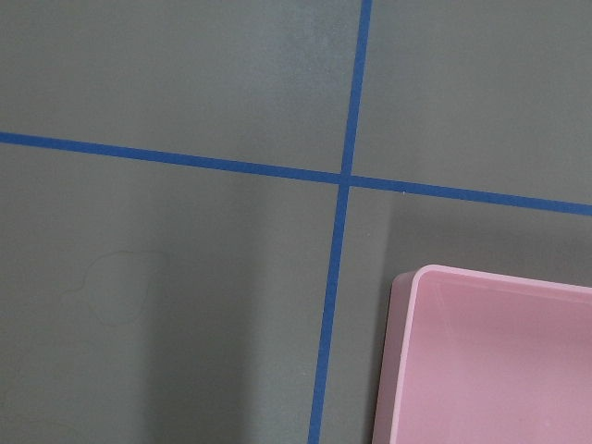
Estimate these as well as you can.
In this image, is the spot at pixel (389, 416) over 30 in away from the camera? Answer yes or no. No
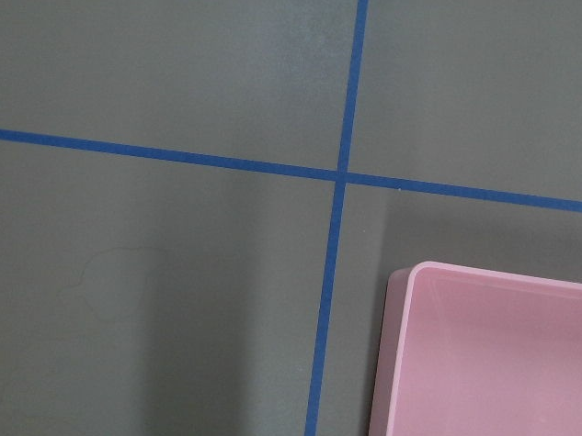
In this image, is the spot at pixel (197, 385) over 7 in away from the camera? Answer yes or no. Yes
